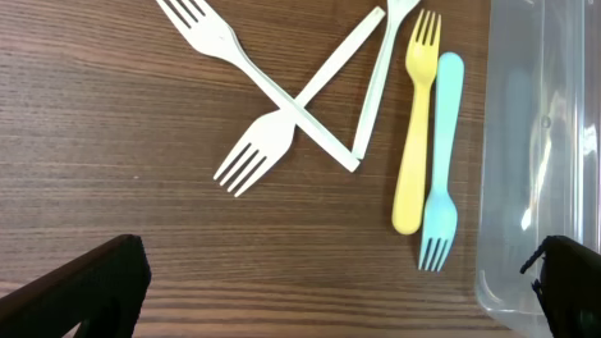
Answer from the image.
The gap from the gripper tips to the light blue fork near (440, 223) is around 0.21 m.
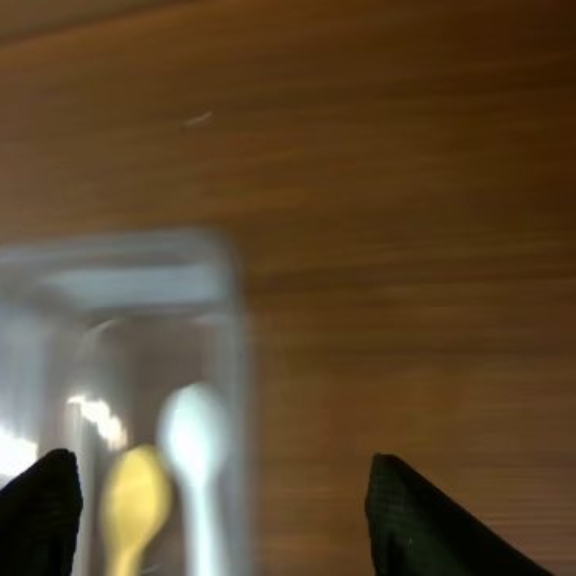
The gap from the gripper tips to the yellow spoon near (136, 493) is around 0.22 m.
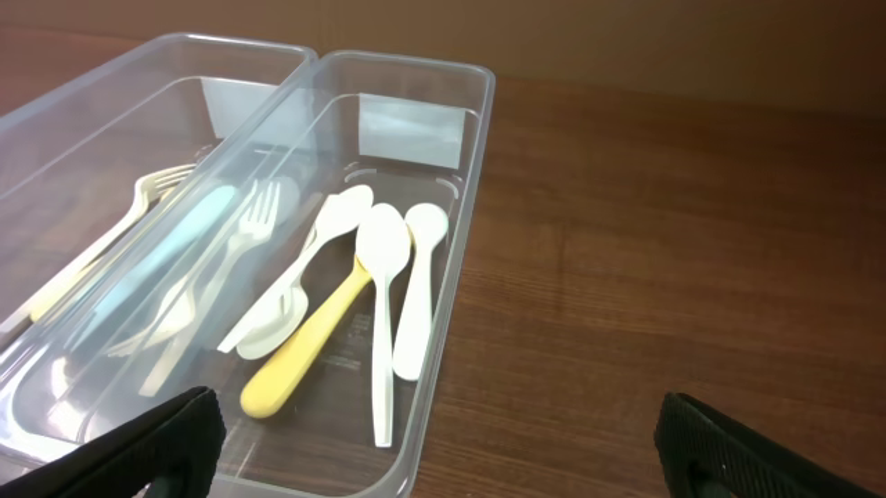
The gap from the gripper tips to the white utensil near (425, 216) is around 0.26 m.
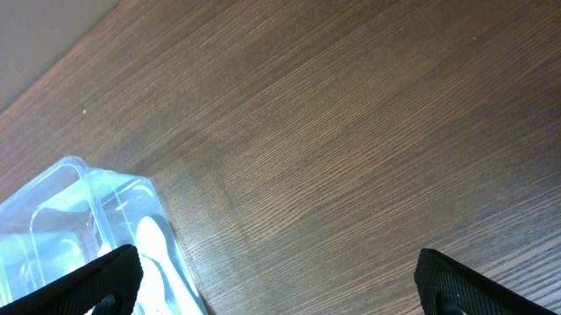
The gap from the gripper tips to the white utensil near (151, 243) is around 0.28 m.
